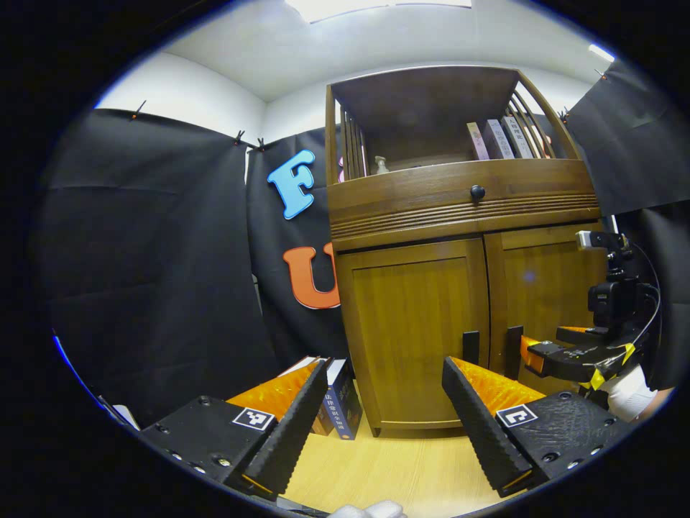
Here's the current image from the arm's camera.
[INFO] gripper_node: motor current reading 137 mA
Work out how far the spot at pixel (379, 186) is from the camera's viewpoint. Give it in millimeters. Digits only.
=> 384
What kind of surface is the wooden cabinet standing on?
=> The cabinet stands on a light, wood-coloured surface.
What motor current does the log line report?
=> The log line reports a motor current of 137 mA.
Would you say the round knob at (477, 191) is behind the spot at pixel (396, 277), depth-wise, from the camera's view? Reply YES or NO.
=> NO
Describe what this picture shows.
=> A wide-angle view past two gripper jaws shows a brown wooden cabinet with books on its open top shelf, a blue letter F and an orange letter U on dark fabric behind it, and another gripper device at the right.
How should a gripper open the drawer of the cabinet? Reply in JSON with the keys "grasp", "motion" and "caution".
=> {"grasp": "close the jaws around the dark knob on the drawer front", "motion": "pull straight outward, slowly", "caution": "avoid jerking, so the cabinet and the items on its shelf stay steady"}
